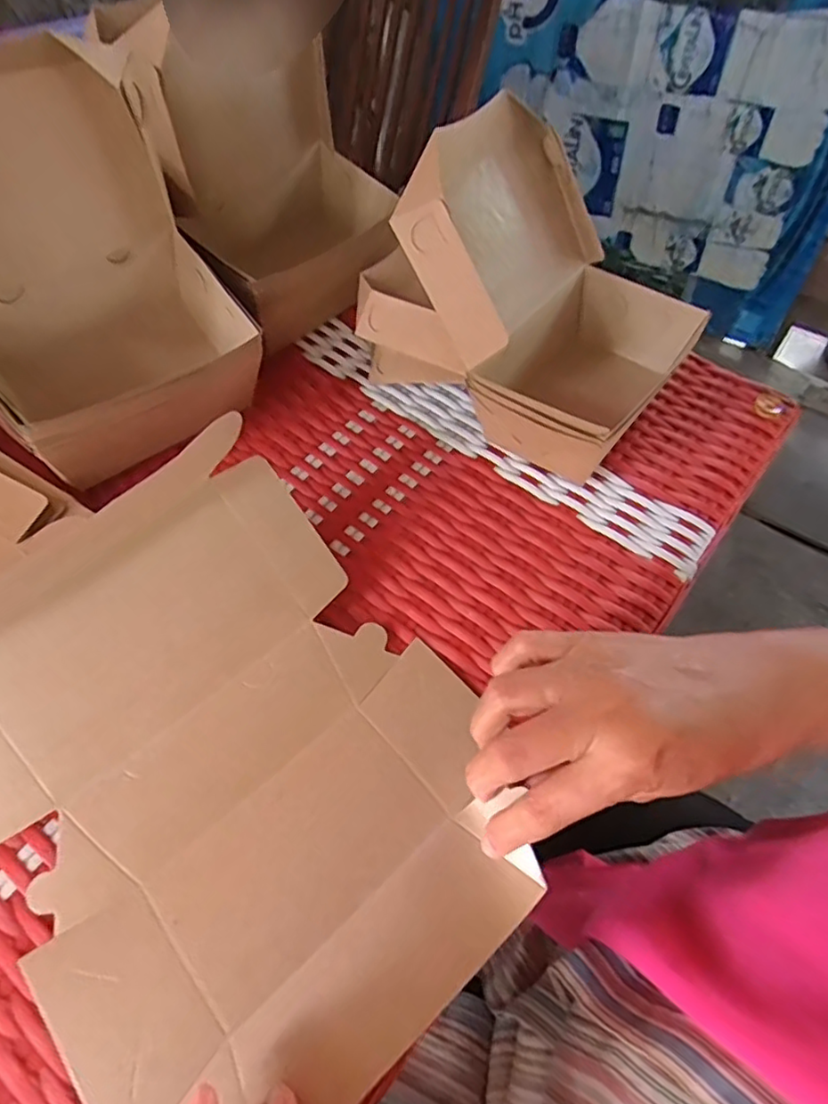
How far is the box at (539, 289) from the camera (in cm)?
38.9
